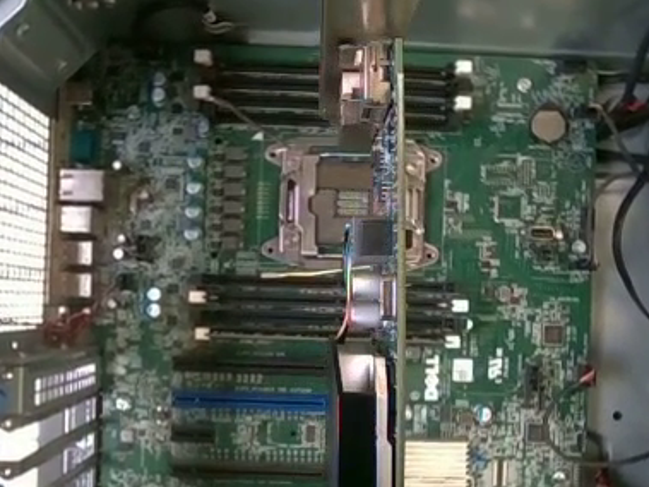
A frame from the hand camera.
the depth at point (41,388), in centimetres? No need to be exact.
Looking through the camera, point (41,388) is about 30 cm away.
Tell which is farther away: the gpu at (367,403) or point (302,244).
Comparing how far the gpu at (367,403) and point (302,244) are from the camera, the farther is point (302,244).
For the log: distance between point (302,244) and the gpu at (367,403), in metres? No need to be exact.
The estimated distance from the gpu at (367,403) to point (302,244) is 0.25 m.
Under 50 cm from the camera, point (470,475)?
Yes.
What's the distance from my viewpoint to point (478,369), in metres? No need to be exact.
Looking through the camera, point (478,369) is about 0.39 m away.
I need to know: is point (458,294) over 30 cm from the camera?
Yes.
